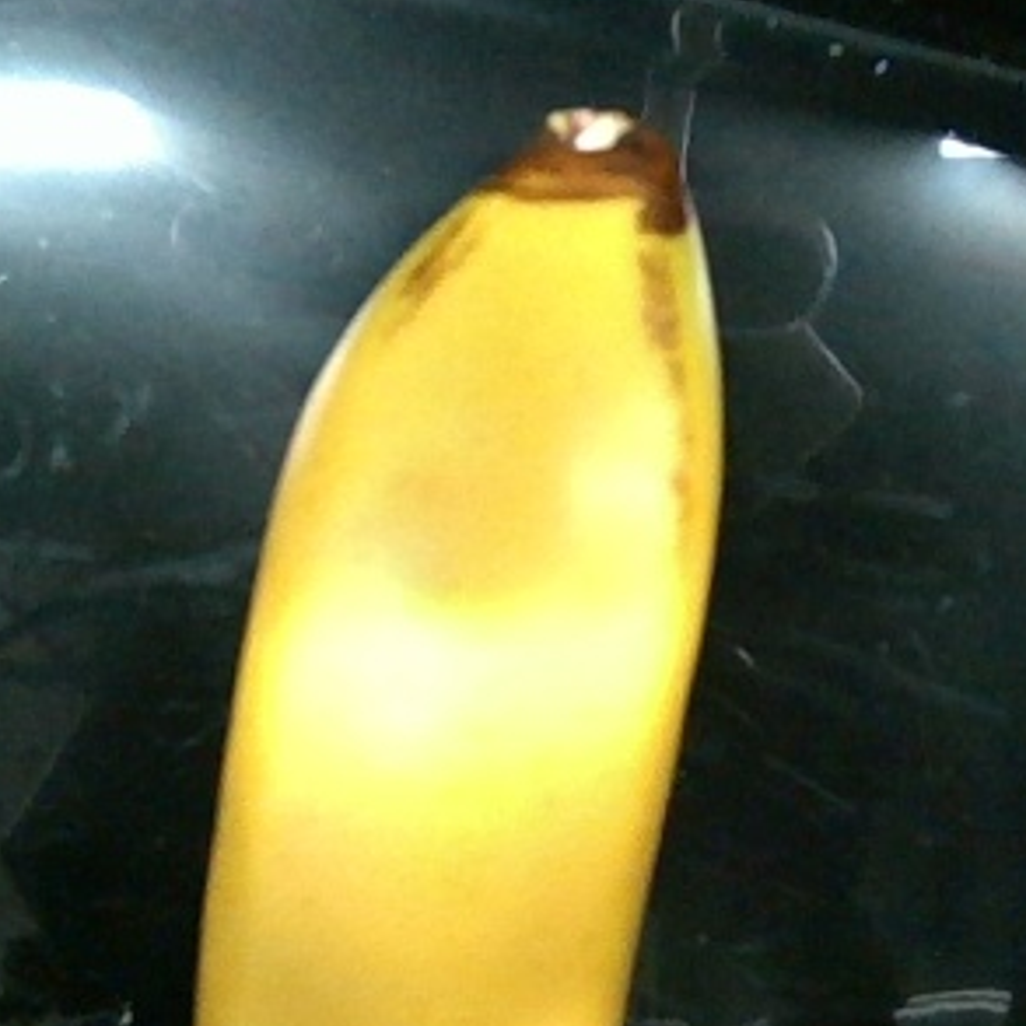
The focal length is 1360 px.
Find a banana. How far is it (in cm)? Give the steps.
Location: (453, 737)
Edge pixels: (223, 785), (672, 795)
Span in pixels = √((672 - 223)² + (795 - 785)²) = 449 px
Physical span ≈ 3.3 cm
Depth = focal length × physical span / span in pixels = 1360 × 3.3 / 449 = 10.0 cm
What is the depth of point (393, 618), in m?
0.093
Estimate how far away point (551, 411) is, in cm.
9.3
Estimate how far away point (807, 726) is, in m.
0.140
